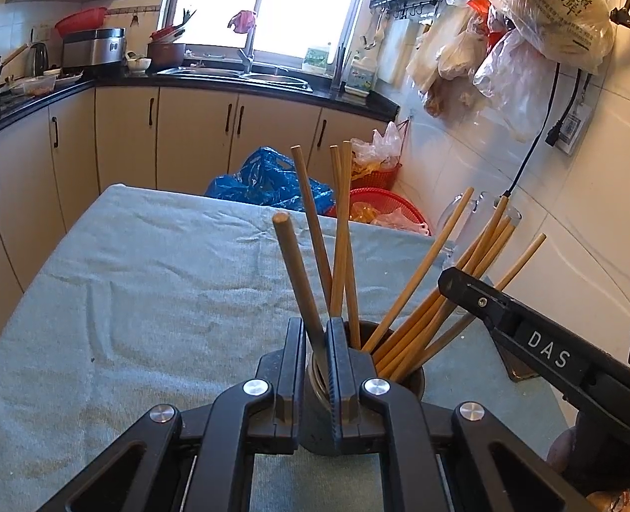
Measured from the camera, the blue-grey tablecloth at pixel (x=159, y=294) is 308 mm away.
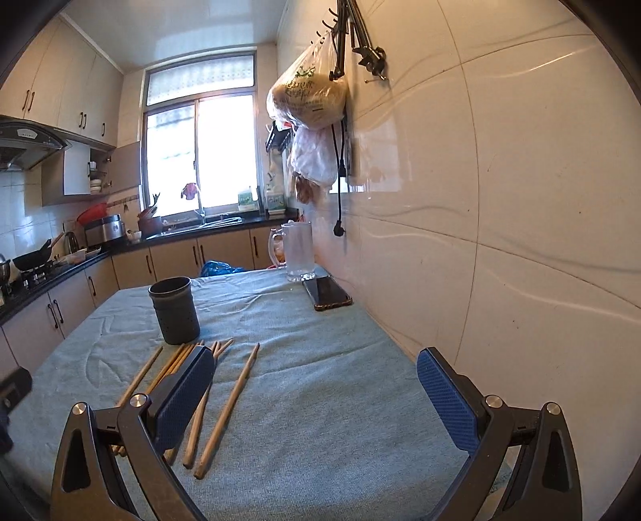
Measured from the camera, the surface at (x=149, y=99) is 1493 mm away.
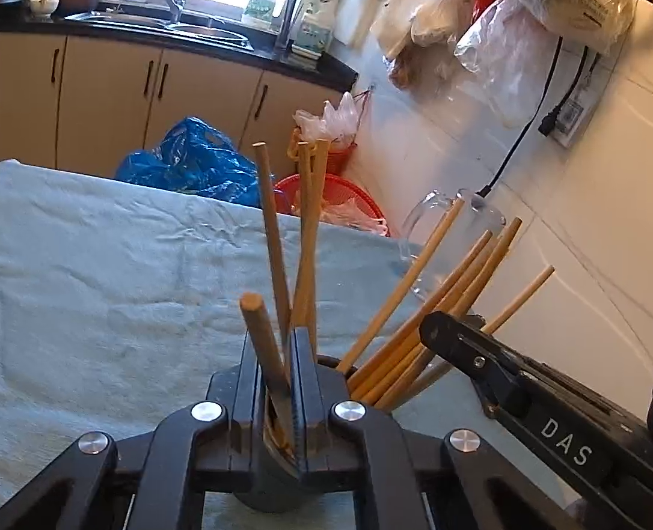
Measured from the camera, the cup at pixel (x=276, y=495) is 197 mm away.
